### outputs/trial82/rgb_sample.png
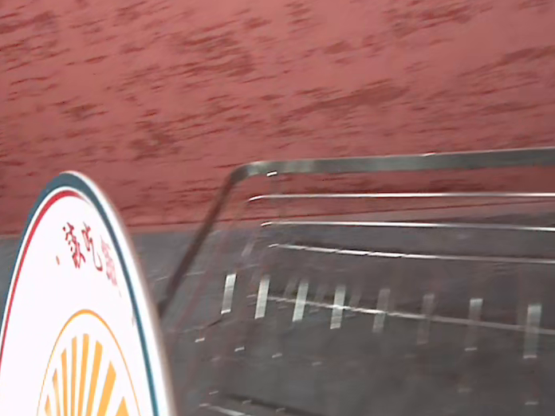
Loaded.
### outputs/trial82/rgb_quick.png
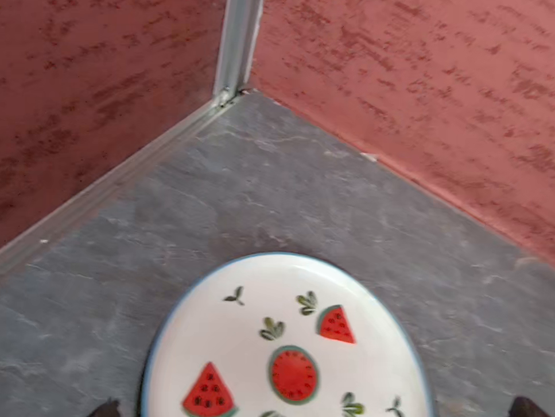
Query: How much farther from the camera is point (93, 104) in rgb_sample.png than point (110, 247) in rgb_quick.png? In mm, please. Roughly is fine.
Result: 238
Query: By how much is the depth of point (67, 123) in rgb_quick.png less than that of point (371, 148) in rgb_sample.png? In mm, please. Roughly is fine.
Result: 181
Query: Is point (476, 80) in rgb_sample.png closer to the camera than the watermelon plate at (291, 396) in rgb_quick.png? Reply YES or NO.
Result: NO.
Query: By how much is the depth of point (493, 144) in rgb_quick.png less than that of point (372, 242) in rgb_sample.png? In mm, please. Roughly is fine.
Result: 95
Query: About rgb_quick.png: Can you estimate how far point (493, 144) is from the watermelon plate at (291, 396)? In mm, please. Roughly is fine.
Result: 378
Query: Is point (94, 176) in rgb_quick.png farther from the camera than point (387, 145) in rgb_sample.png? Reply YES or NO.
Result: NO.
